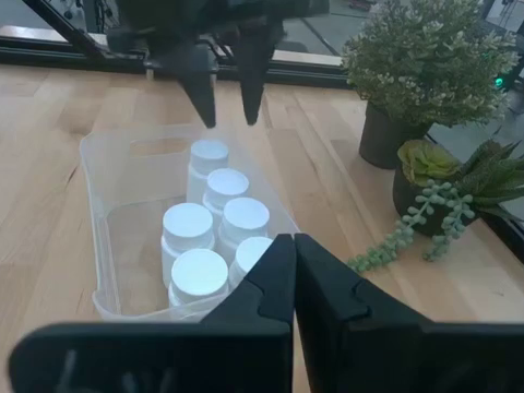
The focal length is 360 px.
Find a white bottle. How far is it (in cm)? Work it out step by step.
Position in the image: (189, 234)
Edge pixels: (162, 246), (214, 244)
Span in the image = √((214 - 162)² + (246 - 244)²) = 52 px
Real span ≈ 3.8 cm
Distance from the camera = focal length · real span / span in the image = 360 · 3.8 / 52 = 26.3 cm
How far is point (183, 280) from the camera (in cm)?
21.7
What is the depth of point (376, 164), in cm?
49.0
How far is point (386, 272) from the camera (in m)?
0.345
